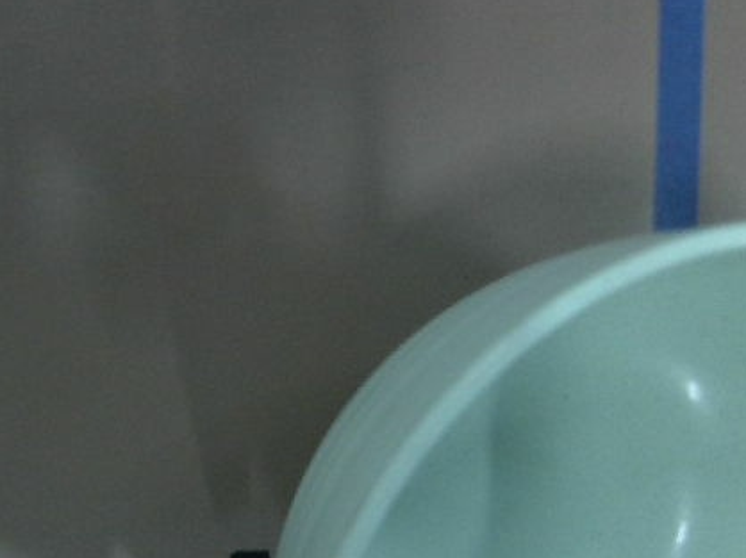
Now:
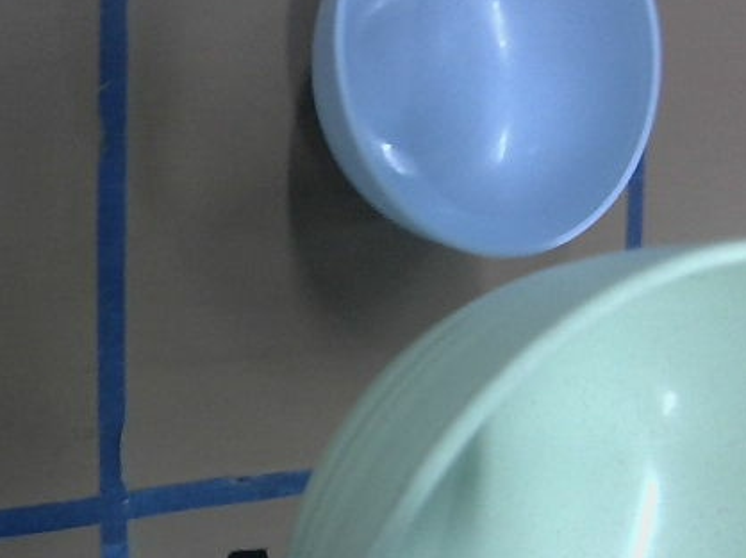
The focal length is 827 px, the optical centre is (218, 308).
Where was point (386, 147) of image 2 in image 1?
out of view
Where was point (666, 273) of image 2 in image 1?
moved
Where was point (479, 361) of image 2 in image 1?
moved
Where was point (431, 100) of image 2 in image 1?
out of view
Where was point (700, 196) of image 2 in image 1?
out of view
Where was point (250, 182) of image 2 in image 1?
out of view
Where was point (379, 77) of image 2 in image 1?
out of view
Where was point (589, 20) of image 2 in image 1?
out of view
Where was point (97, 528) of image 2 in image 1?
out of view
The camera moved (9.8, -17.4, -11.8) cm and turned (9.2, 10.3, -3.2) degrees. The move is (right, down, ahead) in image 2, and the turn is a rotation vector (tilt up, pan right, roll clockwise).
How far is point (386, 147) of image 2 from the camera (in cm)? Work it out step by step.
Same point in image 1: out of view, so can't triangulate
Depth by eye ≈ 31.4 cm
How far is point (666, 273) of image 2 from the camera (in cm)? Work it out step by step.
Same point in image 1: it moved, so can't triangulate
Depth by eye ≈ 12.2 cm
